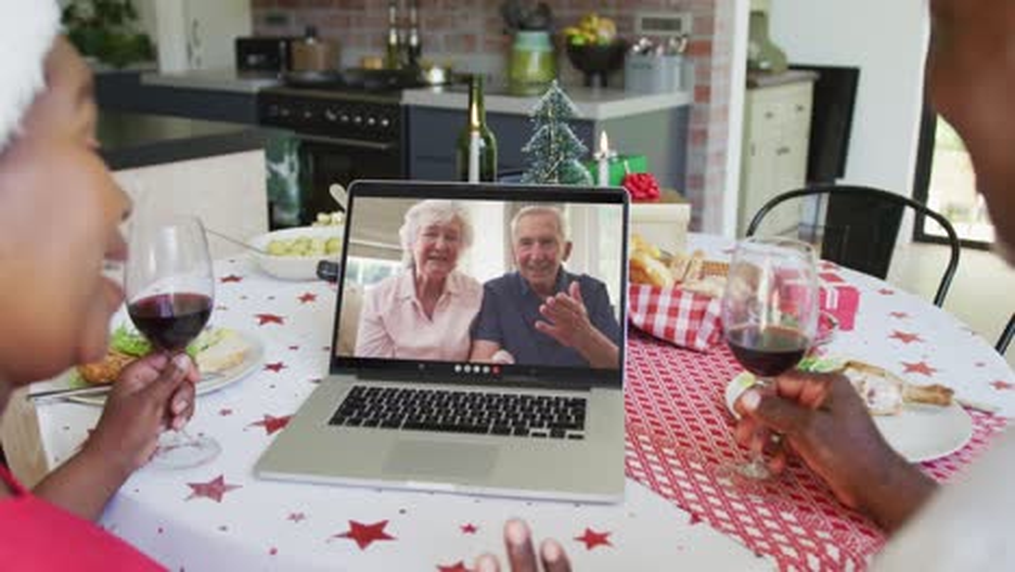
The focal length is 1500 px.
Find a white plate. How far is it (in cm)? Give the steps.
Pixel: (901, 427)
Edge pixels: (727, 391), (970, 438)
Size in the image = sqrt((970 - 727)**2 + (438 - 391)**2) = 248 px
Actual size ~ 27.4 cm
Distance from the camera = focal length * actual size / size in the image = 1500 * 27.4 / 248 = 165.7 cm
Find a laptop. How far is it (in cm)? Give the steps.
Pixel: (458, 391)
Edge pixels: (263, 477), (623, 248)
Size in the image = sqrt((623 - 263)**2 + (477 - 248)**2) = 427 px
Actual size ~ 48.0 cm
Distance from the camera = focal length * actual size / size in the image = 1500 * 48.0 / 427 = 168.6 cm
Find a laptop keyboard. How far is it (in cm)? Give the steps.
Pixel: (465, 412)
Edge pixels: (339, 406), (584, 419)
Size in the image = sqrt((584 - 339)**2 + (419 - 406)**2) = 245 px
Actual size ~ 27.4 cm
Distance from the camera = focal length * actual size / size in the image = 1500 * 27.4 / 245 = 167.8 cm
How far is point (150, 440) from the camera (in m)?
1.58
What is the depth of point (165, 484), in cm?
156.2
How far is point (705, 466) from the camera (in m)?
1.60
